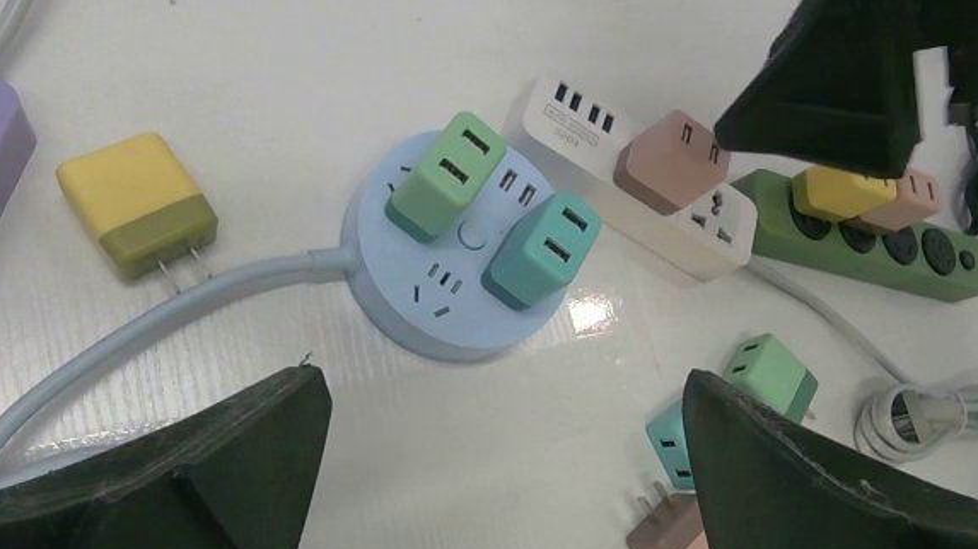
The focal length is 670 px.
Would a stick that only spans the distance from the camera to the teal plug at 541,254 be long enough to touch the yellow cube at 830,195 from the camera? no
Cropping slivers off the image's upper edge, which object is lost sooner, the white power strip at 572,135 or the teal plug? the white power strip
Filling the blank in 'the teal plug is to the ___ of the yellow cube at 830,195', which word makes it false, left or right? right
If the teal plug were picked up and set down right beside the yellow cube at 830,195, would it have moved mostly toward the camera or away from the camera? away from the camera
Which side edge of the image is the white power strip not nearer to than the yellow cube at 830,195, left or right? right
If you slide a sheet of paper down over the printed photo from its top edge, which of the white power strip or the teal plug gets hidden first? the white power strip
